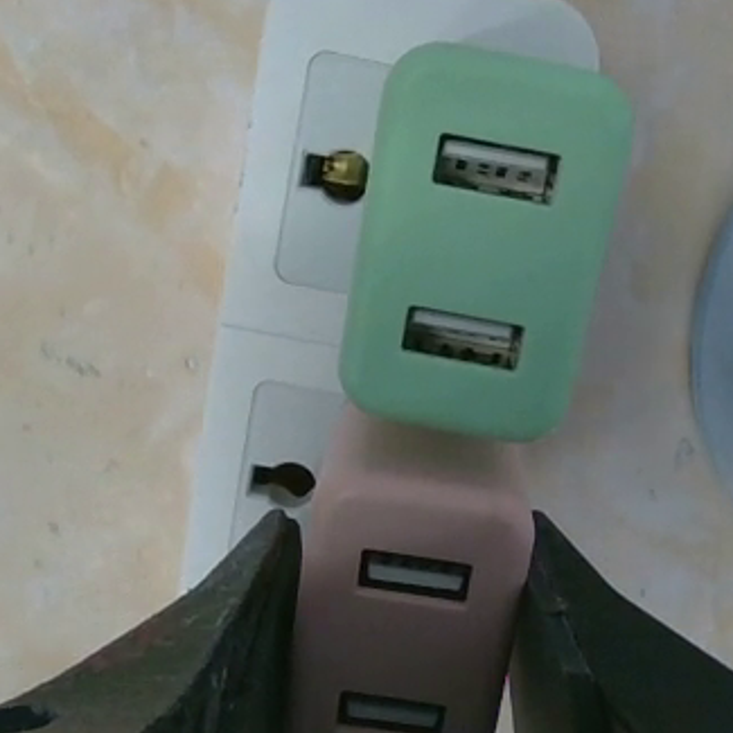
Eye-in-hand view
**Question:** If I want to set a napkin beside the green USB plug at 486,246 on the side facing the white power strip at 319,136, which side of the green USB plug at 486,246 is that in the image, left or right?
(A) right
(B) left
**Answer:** B

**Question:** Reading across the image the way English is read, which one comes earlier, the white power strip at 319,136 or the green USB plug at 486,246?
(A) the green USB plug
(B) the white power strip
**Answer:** B

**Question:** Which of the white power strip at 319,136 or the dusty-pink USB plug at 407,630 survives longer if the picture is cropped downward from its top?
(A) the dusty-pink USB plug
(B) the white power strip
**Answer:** A

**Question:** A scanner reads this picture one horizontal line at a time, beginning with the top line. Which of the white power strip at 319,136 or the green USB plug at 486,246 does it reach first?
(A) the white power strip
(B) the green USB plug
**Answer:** A

